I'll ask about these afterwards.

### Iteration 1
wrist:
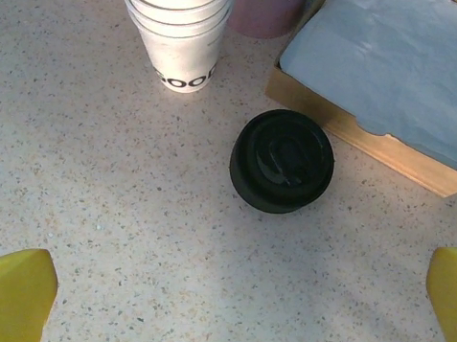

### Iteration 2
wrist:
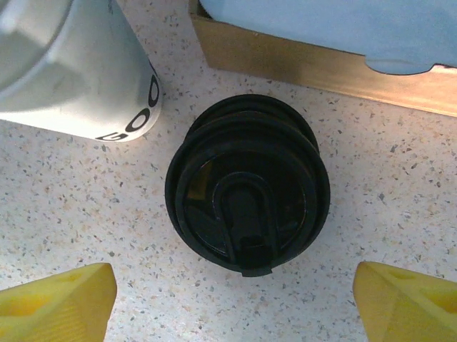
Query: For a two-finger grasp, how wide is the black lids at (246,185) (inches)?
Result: 3.3
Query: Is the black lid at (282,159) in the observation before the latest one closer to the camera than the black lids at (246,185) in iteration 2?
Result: No.
